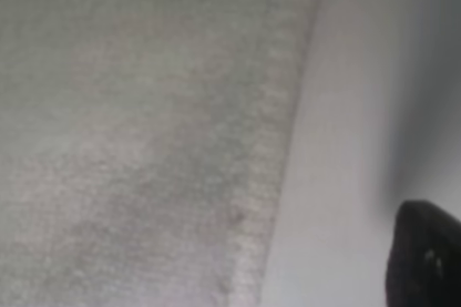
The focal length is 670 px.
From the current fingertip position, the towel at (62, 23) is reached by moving 17 mm left, 40 mm up and 2 mm forward.
